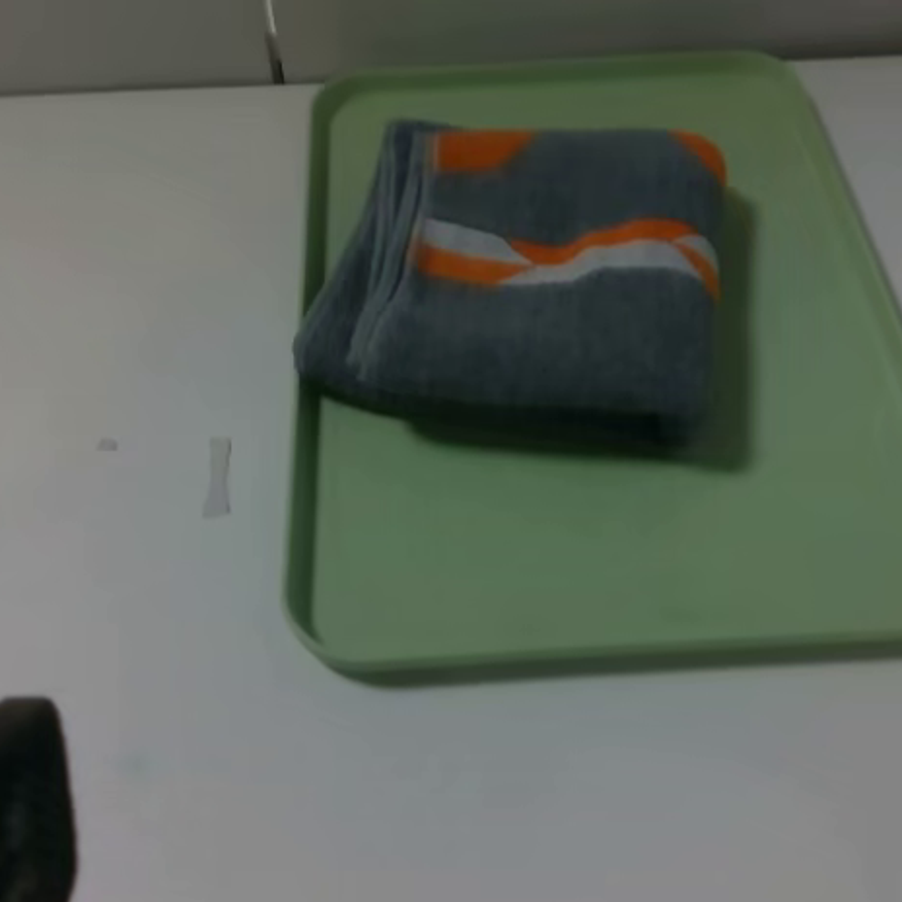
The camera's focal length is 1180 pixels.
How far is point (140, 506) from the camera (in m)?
0.474
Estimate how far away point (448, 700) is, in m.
0.419
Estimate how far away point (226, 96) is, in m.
0.652
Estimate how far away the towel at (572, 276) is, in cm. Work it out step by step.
Actual size ≈ 16.4 cm
Endpoints: (342, 258), (717, 288)
Apparent size = √((717 − 342)² + (288 − 258)²) = 376 px
Depth = focal length × actual size / apparent size = 1180 × 16.4 / 376 = 51.5 cm
